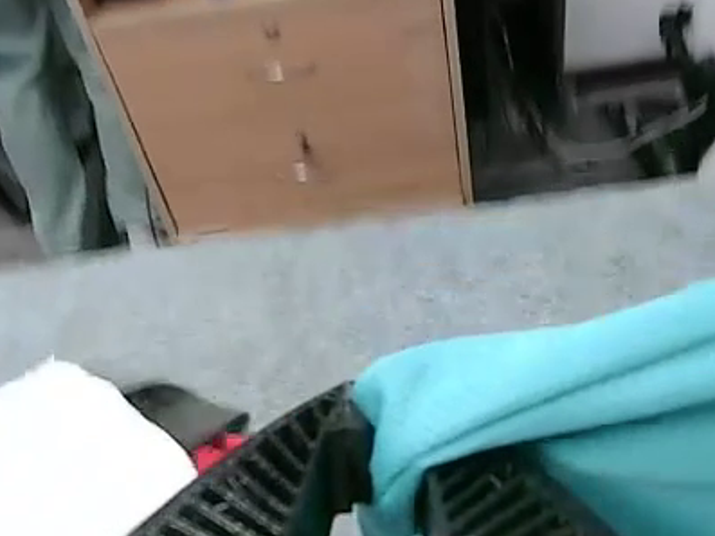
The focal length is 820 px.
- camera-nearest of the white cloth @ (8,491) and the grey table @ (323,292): white cloth
